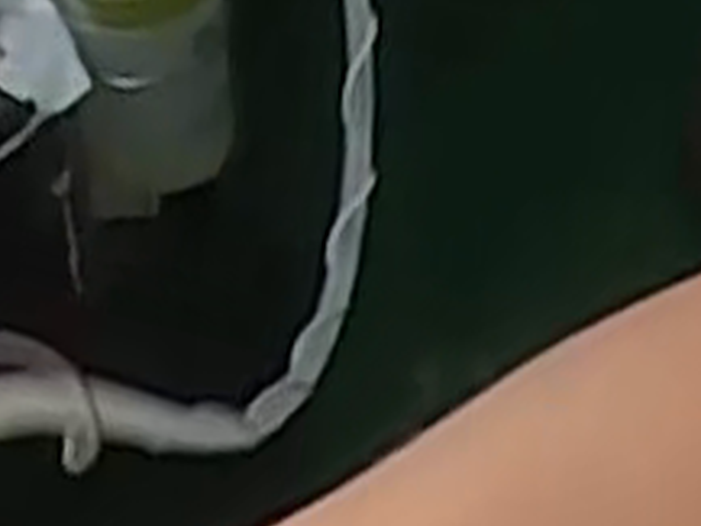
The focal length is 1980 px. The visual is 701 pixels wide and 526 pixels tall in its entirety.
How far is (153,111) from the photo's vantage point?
859mm

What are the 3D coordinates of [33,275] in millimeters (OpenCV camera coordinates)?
(-147, 6, 914)

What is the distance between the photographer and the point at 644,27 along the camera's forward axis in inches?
68.15

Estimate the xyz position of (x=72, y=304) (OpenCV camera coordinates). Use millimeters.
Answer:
(-132, 20, 939)

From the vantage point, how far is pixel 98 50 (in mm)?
824

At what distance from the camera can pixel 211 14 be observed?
825mm

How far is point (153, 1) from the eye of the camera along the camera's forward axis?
2.638 feet

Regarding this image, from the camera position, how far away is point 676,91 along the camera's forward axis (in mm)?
1779

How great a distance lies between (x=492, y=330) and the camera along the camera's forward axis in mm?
1472

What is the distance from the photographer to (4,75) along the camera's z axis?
798 mm

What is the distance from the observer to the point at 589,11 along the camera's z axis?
1.710 meters
